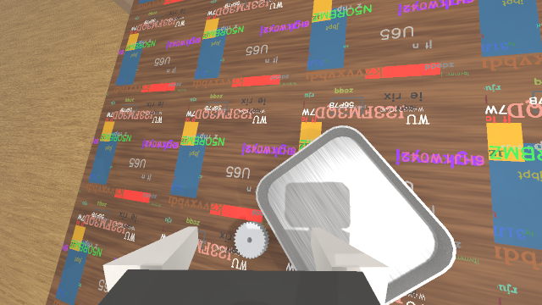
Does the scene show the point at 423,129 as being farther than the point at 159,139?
No

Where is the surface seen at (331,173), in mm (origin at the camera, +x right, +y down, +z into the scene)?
(70, 24, 257)

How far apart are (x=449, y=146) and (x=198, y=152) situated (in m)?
0.309

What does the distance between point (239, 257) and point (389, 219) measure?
0.179m

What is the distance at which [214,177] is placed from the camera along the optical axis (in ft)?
1.021

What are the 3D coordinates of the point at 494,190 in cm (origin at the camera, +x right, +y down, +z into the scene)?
(21.0, 3.5, 20.8)

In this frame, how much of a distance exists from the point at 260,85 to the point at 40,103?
2750mm

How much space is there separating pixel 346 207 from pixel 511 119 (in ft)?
0.587

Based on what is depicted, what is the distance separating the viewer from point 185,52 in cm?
38.7

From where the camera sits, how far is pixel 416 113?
0.802 feet

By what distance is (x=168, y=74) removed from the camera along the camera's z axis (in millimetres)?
389

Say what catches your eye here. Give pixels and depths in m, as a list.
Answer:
- tray (355, 210): 0.240 m
- gear (251, 240): 0.261 m

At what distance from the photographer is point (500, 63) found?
22.9 centimetres

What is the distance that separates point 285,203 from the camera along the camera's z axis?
26.7 centimetres

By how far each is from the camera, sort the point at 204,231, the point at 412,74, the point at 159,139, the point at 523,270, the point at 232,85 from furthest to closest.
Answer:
the point at 159,139 → the point at 232,85 → the point at 204,231 → the point at 412,74 → the point at 523,270

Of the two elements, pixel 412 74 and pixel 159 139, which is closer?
pixel 412 74

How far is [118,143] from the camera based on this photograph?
391 mm

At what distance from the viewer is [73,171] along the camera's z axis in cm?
167.0
